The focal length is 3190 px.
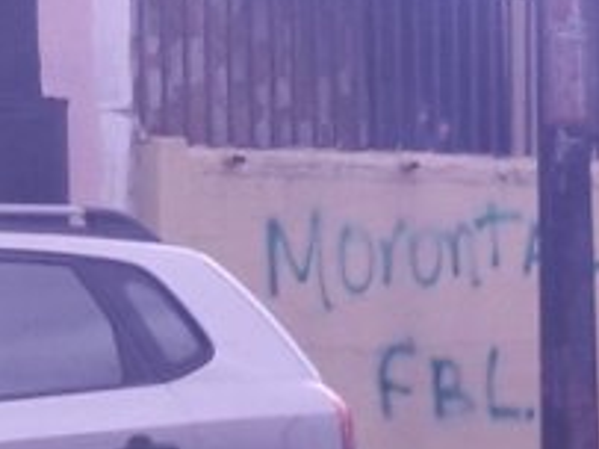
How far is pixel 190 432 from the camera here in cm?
1022

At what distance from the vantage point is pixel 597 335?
55.2ft

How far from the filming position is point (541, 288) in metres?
15.2

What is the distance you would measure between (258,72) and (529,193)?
187cm

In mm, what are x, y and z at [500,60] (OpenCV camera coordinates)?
(1062, -869, 16941)

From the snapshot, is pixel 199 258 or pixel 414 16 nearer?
pixel 199 258

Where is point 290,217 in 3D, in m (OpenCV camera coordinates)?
(-0.04, -0.04, 15.82)

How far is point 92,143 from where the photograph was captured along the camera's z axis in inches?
601

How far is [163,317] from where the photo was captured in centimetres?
1051

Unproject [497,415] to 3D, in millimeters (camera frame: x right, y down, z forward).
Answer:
(1032, 996, 16681)

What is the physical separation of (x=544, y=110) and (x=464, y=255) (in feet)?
5.62

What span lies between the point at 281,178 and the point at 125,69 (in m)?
1.01

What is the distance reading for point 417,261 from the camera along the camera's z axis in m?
16.4

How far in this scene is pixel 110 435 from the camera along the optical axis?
32.9 feet

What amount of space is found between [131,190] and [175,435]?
17.2 ft

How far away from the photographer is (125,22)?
15.4m

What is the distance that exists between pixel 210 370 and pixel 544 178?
4.85m

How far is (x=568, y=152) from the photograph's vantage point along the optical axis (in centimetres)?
1504

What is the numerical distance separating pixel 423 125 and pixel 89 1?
2155mm
